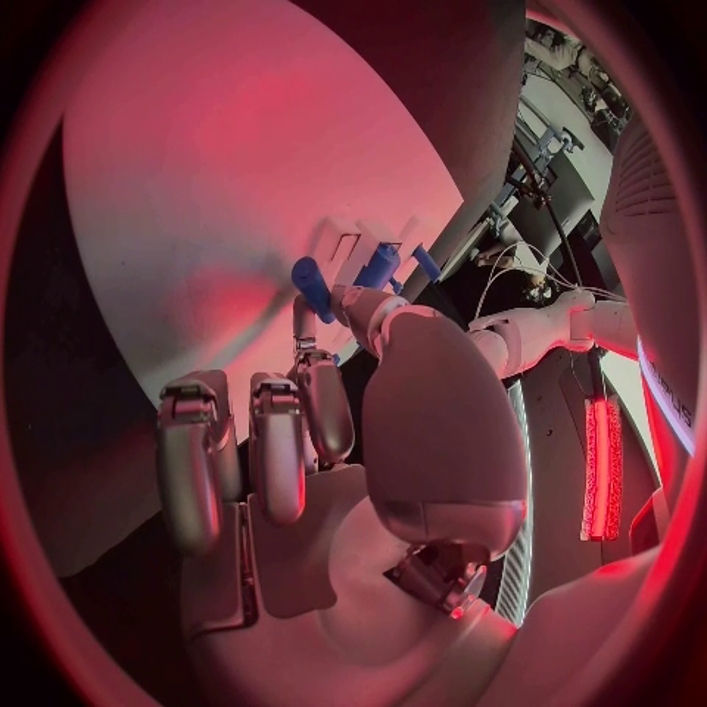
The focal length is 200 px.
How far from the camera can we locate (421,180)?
13.3cm

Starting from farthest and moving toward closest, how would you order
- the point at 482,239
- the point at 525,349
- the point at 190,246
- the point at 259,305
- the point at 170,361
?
the point at 482,239
the point at 525,349
the point at 259,305
the point at 170,361
the point at 190,246

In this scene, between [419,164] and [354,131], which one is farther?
[419,164]

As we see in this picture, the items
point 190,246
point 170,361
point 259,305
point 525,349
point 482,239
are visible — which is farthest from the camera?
point 482,239

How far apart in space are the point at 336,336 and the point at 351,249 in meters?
0.159

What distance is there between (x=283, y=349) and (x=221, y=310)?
9.2 cm

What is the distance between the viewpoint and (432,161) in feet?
0.402

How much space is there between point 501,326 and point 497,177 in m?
0.274

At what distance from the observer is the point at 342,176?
0.085 meters

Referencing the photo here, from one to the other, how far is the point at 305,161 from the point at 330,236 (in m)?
0.039

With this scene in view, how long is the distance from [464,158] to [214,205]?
0.243 metres

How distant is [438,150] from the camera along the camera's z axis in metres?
0.117

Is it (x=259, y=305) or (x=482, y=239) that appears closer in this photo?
(x=259, y=305)

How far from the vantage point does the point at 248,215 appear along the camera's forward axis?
0.219 ft

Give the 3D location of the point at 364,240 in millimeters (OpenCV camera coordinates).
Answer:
(11, -57, 119)

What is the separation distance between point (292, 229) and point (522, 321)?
436 millimetres

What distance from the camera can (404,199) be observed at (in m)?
0.138

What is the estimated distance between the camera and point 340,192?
0.305ft

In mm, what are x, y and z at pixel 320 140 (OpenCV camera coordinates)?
(-11, -69, 63)

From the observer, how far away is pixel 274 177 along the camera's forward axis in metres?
0.063

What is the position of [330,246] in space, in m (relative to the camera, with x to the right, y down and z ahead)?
(-0.010, -0.048, 0.105)

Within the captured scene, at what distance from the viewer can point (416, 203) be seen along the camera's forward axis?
0.156 meters

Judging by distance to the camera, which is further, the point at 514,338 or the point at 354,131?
the point at 514,338
